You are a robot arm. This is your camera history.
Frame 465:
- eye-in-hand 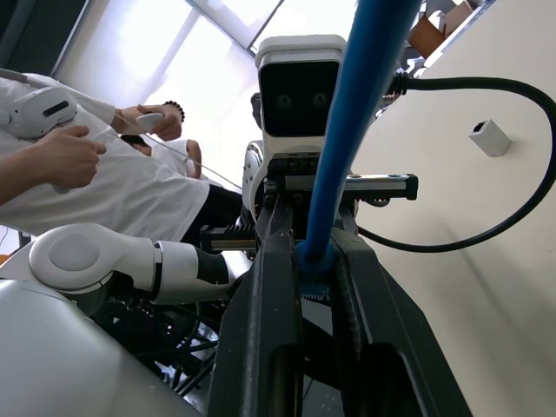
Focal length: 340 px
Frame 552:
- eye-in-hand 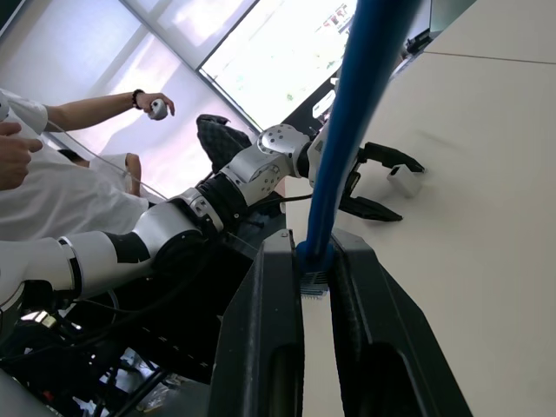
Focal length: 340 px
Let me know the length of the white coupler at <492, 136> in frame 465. 1.6 inches.
